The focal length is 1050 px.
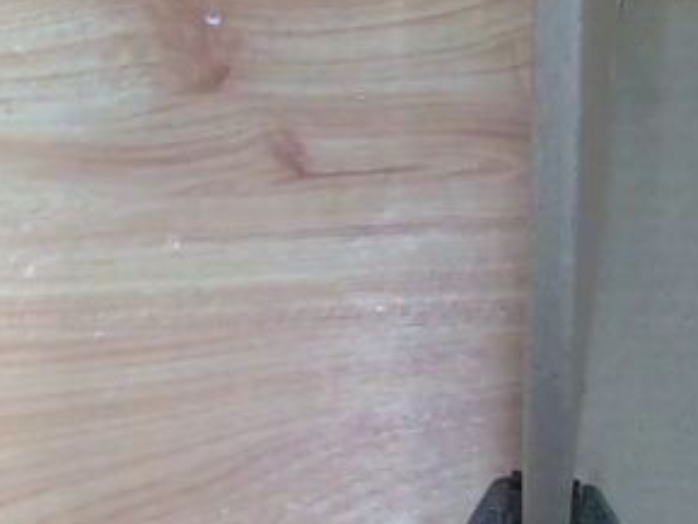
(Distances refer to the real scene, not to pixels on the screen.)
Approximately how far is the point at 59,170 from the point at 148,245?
0.066 ft

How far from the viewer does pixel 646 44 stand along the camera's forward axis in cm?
16.8

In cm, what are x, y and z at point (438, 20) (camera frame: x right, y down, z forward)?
(1.6, -4.1, 18.3)

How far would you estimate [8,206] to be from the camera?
200 millimetres

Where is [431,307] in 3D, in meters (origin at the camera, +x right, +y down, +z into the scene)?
(0.015, 0.008, 0.183)

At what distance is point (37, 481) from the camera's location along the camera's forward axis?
0.655 feet

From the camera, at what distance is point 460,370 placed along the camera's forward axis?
0.18 m

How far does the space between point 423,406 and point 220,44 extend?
7.1 centimetres

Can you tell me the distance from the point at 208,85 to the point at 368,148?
0.03 meters

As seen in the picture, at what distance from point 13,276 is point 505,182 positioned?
8.9cm

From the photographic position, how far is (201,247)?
0.631 feet

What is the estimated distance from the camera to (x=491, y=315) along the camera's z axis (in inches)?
7.12

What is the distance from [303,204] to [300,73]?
0.02m

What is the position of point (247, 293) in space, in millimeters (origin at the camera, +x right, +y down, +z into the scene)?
(-17, 6, 191)

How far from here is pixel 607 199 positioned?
0.17m

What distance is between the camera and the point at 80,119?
0.20 meters

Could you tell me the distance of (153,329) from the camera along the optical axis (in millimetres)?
195

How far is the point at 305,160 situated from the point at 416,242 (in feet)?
0.08
